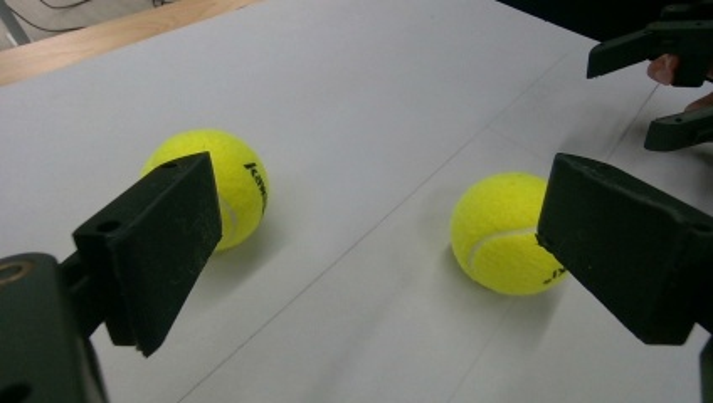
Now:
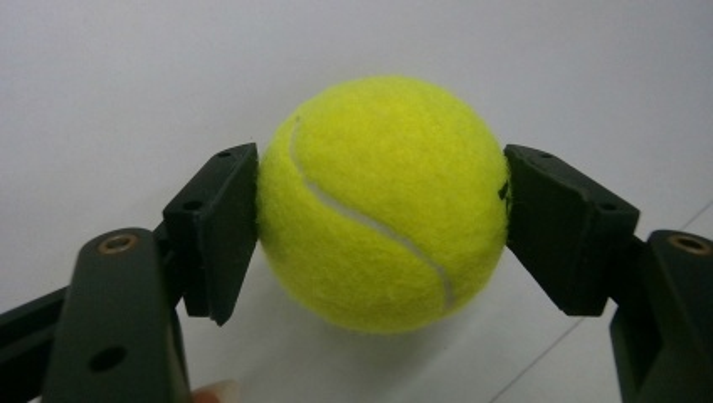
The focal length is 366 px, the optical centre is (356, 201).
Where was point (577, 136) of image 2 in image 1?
[362, 147]
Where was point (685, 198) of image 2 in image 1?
[426, 170]
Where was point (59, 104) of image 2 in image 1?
[15, 178]
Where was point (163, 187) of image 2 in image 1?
[92, 213]
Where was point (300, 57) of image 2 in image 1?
[181, 129]
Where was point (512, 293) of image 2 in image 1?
[317, 235]
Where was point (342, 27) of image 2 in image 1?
[209, 108]
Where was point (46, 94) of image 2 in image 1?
[5, 174]
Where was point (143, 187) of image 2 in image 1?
[79, 215]
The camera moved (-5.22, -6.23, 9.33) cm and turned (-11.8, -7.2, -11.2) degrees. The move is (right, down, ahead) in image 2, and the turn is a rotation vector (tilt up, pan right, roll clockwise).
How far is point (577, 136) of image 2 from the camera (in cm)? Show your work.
In image 1: (362, 147)
Lens distortion: small
With the camera's turn undone = (362, 147) rotated by (11.8, 7.2, 11.2) degrees = (429, 73)
Parallax in x = 429 − 577 = -148 px
Pixels from centre = 429 − 356 = 73 px
Depth = (focal length × move right − pixels from centre × move ahead) ÷ parallax = (366 × (-5.22) − 73 × 9.33) ÷ (-148) = (-1910.52 − 681.09) ÷ (-148) = -2591.61 ÷ (-148) = 17.5 cm
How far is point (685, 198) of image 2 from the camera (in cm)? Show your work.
In image 1: (426, 170)
Lens distortion: small
With the camera's turn undone = (426, 170) rotated by (11.8, 7.2, 11.2) degrees = (491, 110)
Parallax in x = 491 − 685 = -194 px
Pixels from centre = 491 − 356 = 135 px
Depth = (focal length × move right − pixels from centre × move ahead) ÷ parallax = (366 × (-5.22) − 135 × 9.33) ÷ (-194) = (-1910.52 − 1259.55) ÷ (-194) = -3170.07 ÷ (-194) = 16.3 cm
